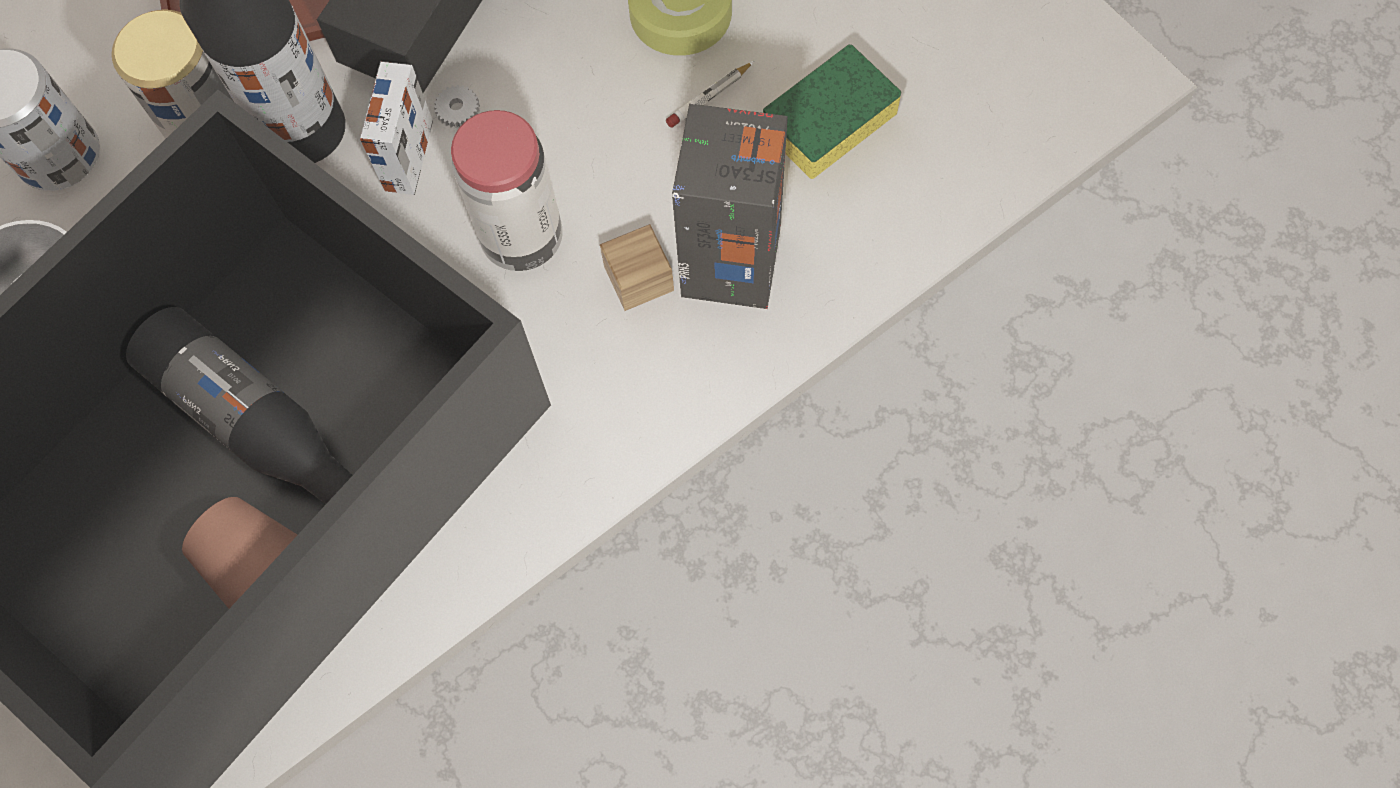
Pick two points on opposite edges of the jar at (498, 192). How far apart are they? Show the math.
Actual size ≈ 6.7 cm
Edge pixels: (464, 201), (550, 179)
Apparent size = √((550 - 464)² + (201 - 179)²) = 89 px
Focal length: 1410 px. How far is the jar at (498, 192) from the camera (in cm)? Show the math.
Depth = focal length × actual size / apparent size = 1410 × 6.7 / 89 = 106.1 cm
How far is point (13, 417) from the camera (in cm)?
105.7
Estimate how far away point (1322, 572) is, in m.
1.752
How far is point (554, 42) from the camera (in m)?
1.248
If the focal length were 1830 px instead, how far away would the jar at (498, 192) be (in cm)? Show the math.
Depth = focal length × actual size / apparent size = 1830 × 6.7 / 89 = 137.8 cm
